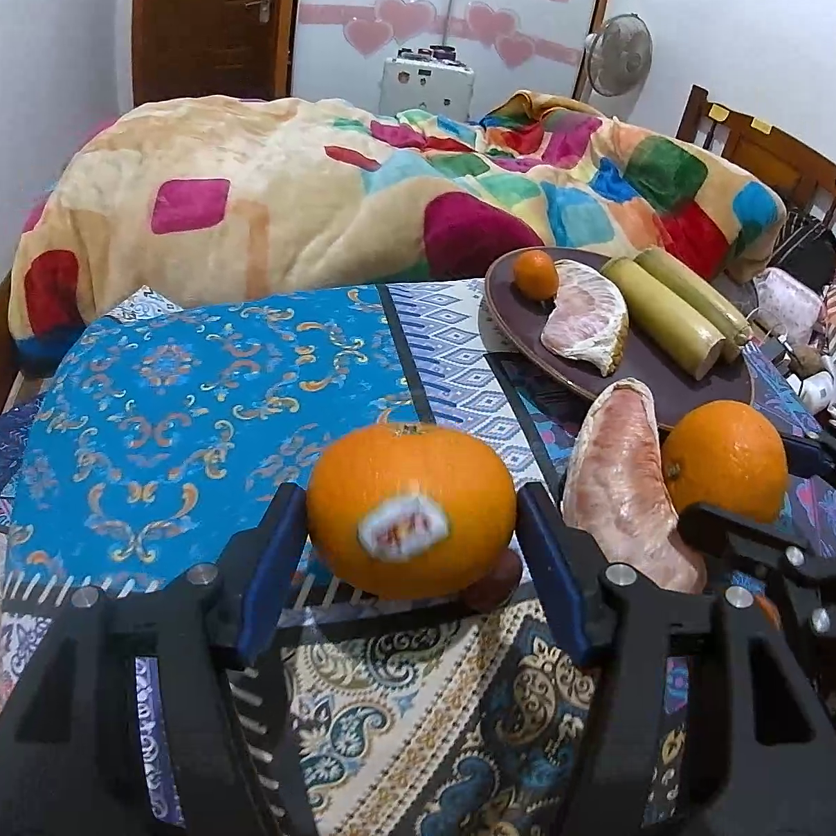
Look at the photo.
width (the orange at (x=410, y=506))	5.5cm
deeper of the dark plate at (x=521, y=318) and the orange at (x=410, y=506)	the dark plate
